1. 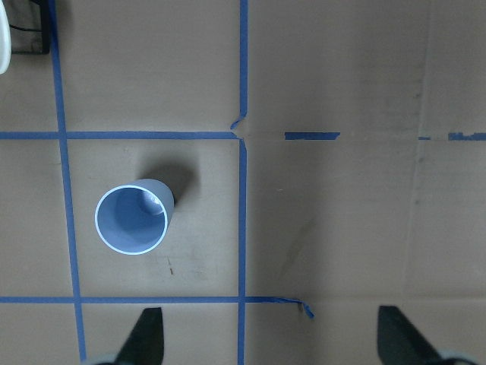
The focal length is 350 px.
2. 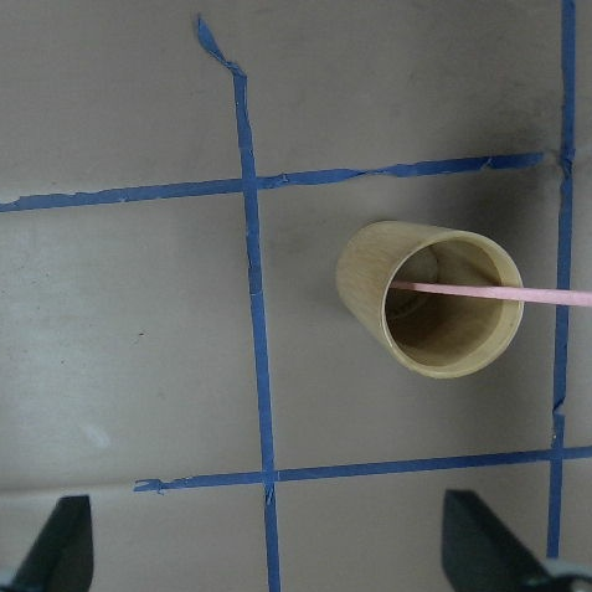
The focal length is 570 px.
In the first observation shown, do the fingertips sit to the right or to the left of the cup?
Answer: right
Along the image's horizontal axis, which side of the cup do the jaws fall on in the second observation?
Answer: left
